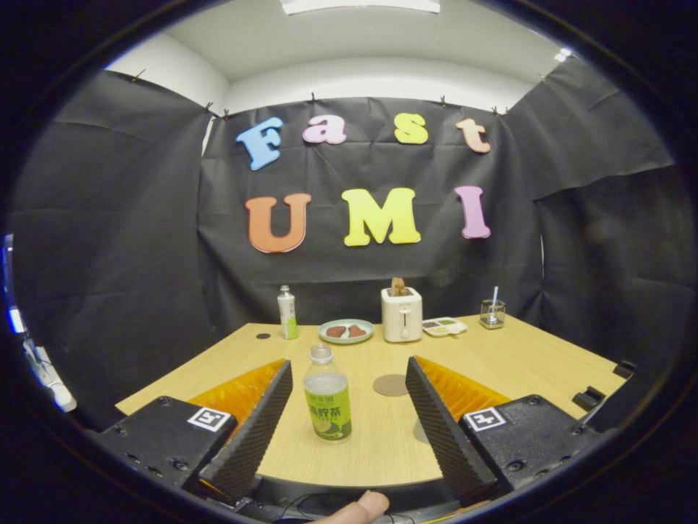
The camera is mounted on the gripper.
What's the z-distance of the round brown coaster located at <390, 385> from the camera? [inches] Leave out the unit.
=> 16.7
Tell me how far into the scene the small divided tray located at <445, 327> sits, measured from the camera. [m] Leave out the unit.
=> 0.766
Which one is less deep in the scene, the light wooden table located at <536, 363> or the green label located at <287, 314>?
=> light wooden table
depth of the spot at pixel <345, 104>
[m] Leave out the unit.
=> 1.018
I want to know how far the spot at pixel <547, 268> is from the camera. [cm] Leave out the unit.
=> 93.2
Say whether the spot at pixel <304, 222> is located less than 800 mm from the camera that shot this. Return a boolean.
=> False
